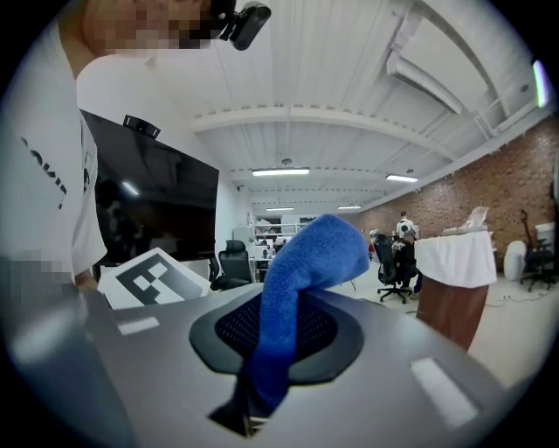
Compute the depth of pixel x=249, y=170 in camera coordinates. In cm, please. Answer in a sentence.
Measured from the camera, pixel x=249, y=170 is 318.4 cm away.
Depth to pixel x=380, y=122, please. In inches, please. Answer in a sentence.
From the viewpoint of this photo, pixel x=380, y=122 is 58.7 in away.
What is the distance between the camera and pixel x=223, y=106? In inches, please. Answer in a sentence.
In camera coordinates, pixel x=223, y=106 has a depth of 54.6 in.
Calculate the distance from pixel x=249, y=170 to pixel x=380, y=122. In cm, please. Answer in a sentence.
A string stretched from pixel x=249, y=170 to pixel x=380, y=122 would measure 292.2 cm.
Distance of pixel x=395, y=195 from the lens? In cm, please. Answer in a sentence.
Seen from the camera, pixel x=395, y=195 lies at a depth of 369.4 cm.
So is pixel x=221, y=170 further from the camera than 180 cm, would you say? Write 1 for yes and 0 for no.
1
